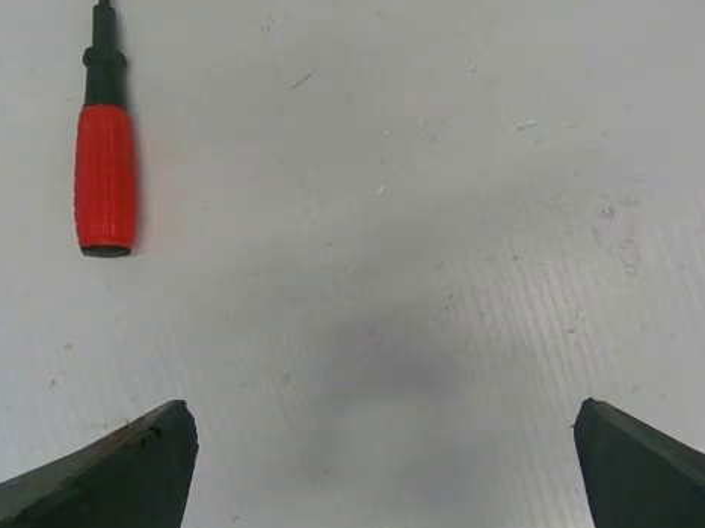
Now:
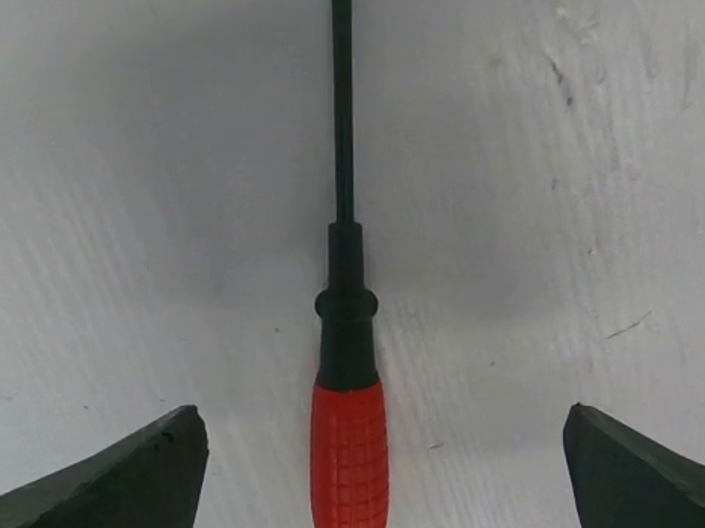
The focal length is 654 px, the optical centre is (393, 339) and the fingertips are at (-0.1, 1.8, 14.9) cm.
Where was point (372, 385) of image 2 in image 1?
[117, 108]
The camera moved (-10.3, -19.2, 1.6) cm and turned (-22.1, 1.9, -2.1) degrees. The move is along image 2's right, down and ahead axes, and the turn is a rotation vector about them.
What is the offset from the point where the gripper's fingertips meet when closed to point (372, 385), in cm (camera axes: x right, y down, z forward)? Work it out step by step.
In image 1: (117, 108)
Lens distortion: small
Without the rotation = (117, 108) rotated by (22.1, -1.9, 2.1) degrees = (29, -264)
Parallax in y = -264 - 385 = -649 px
Pixels from centre = -264 - 339 = -603 px
Depth = (focal length × move down - pixels from centre × move ahead) / parallax = (654 × (-19.2) - (-603) × 1.6) / (-649) = (-12556.8 - (-964.8)) / (-649) = -11592 / (-649) = 17.9 cm
Right of the camera = (x - centre x) × depth / focal length = (372 - 393) × 17.9 / 654 = -0.6 cm
Down from the camera = (y - centre y) × depth / focal length = (385 - 339) × 17.9 / 654 = 1.3 cm
From the fingertips = (right, down, depth) - fingertips = (-0.6, 1.3, 17.9) - (-0.1, 1.8, 14.9) = (-0.5, -0.5, 3.0) cm
Would the fingertips close on that exact spot? no
